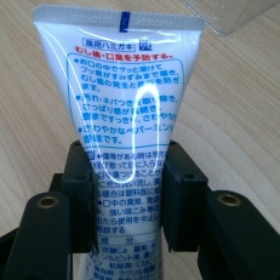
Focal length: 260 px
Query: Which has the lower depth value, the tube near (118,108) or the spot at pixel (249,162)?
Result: the tube near (118,108)
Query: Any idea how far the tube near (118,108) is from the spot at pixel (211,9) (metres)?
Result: 0.159 m
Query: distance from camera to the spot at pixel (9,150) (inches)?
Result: 6.4 in
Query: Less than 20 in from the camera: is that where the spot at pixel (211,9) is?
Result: yes
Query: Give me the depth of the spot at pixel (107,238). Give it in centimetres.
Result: 8.2 cm
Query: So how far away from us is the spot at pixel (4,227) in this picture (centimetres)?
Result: 14.8 cm
